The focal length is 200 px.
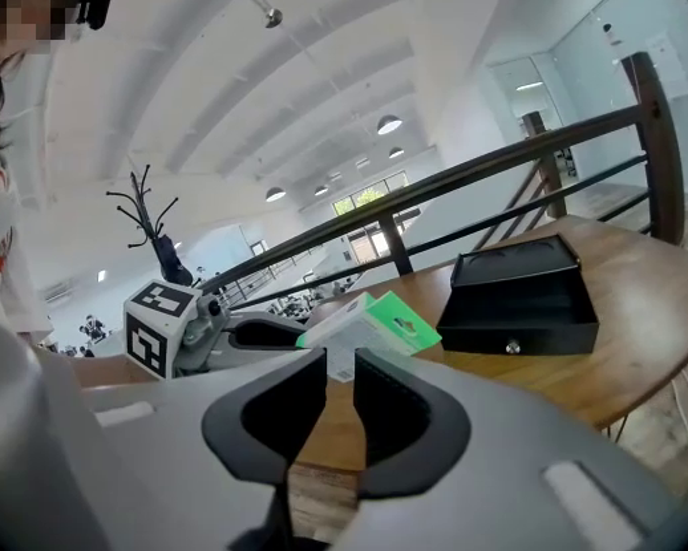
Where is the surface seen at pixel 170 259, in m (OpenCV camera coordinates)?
(-0.862, -0.058, 0.819)

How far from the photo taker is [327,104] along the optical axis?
328.0 centimetres

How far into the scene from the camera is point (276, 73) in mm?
2186

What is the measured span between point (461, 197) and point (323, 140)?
404.9cm

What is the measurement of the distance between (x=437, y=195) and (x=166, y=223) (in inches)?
200.50

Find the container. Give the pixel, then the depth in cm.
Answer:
(517, 295), 30.7 cm

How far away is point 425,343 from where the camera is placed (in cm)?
14.9

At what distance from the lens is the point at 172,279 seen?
0.831 metres

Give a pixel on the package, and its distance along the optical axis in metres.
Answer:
[368, 321], 0.148 metres

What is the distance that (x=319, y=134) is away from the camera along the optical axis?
13.859 feet

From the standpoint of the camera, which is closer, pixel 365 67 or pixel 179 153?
pixel 365 67

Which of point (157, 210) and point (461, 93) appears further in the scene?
point (157, 210)

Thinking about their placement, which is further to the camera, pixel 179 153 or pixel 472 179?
pixel 179 153

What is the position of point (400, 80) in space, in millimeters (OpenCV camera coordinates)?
(1197, -4013, 2971)

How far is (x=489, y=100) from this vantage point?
1.873 metres

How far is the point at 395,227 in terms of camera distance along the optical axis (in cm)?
73.3

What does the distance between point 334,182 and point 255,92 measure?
11.185 ft

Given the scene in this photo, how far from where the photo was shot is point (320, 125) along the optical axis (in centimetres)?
390.1

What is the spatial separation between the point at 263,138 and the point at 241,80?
1.653 metres
